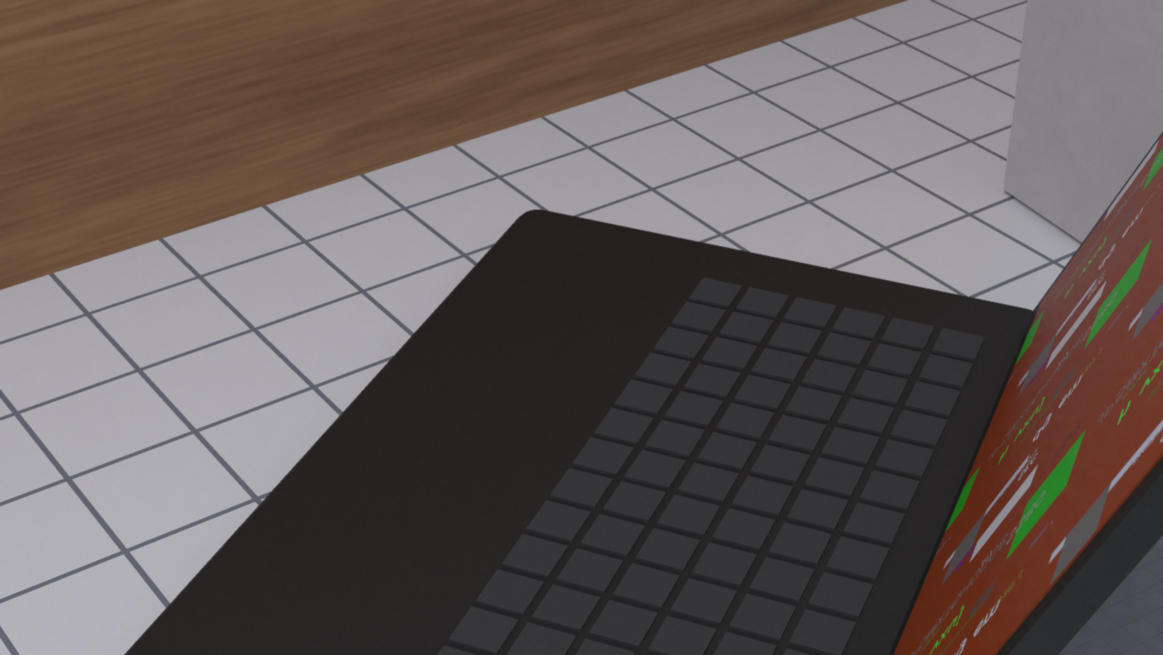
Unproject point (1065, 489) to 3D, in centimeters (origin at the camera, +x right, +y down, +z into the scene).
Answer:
(11.5, 3.8, 46.1)

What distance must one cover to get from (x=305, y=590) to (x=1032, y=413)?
22.9cm

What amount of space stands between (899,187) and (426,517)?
1.023 feet

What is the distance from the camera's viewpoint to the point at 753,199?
84.1cm

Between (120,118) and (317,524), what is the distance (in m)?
0.231

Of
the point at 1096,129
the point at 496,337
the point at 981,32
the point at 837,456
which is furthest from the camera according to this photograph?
the point at 981,32

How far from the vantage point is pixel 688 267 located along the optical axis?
766 mm

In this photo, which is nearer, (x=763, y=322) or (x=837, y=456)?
(x=837, y=456)

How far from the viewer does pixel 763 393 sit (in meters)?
0.691

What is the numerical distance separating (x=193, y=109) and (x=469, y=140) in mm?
142

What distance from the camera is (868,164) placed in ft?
2.847

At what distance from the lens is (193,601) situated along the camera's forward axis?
601 millimetres

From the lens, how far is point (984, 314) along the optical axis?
2.414 ft

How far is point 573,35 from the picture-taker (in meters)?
0.897

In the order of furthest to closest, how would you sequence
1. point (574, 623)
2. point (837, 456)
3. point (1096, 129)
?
point (1096, 129) → point (837, 456) → point (574, 623)

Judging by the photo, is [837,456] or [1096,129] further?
[1096,129]

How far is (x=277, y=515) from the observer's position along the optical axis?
2.087 ft

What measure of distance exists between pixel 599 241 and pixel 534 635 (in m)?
0.237

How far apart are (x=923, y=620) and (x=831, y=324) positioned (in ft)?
0.653

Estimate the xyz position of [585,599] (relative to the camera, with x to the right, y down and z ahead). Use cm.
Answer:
(0.1, 8.4, 59.9)

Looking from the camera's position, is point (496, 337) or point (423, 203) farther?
point (423, 203)

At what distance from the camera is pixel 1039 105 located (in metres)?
0.805

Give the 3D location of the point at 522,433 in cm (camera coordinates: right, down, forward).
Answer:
(-2.0, 3.7, 67.4)
